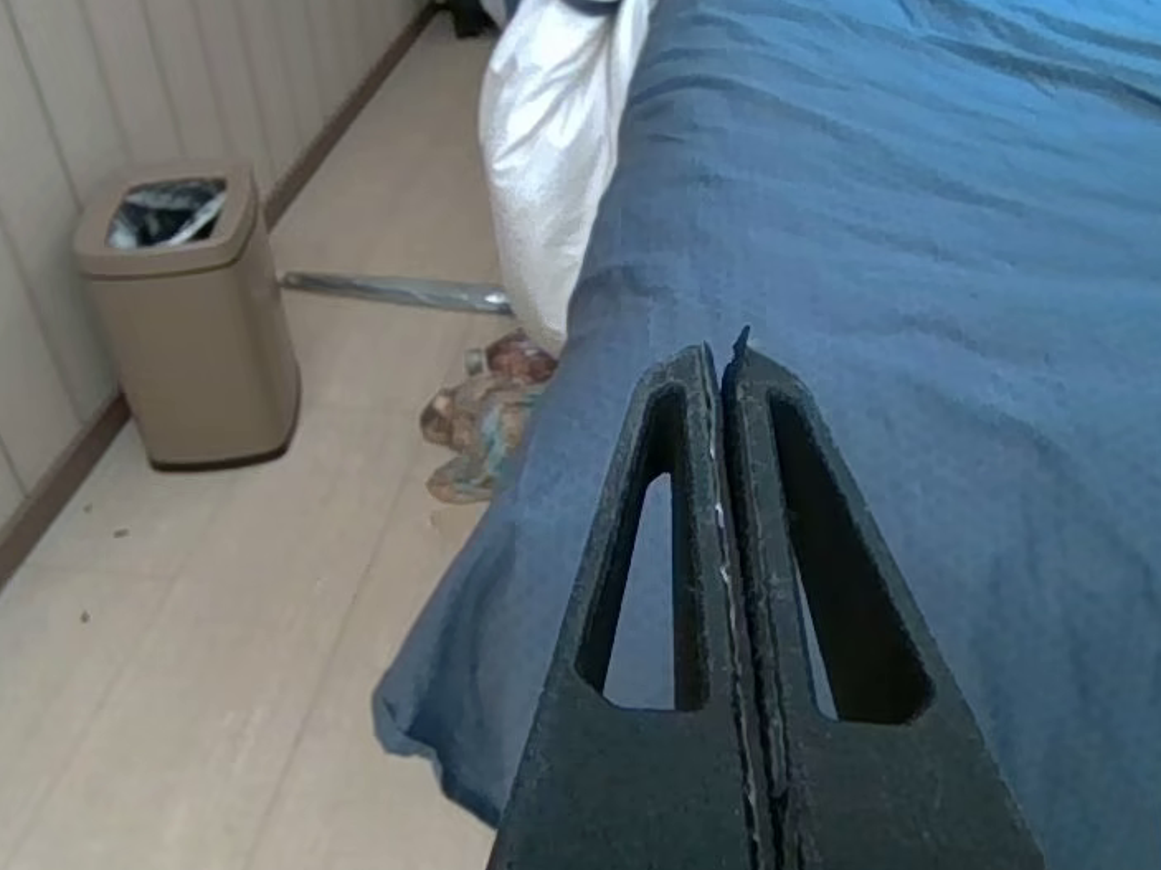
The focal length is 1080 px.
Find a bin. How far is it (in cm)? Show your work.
Pixel: (184, 293)
Edge pixels: (153, 167), (222, 464)
Size in the image = √((222 − 153)² + (464 − 167)²) = 305 px
Real size ≈ 29.5 cm
Distance = focal length × real size ÷ size in the image = 1080 × 29.5 ÷ 305 = 104.5 cm
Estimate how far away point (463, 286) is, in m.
1.292
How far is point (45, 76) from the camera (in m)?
0.967
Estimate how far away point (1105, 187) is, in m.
0.513
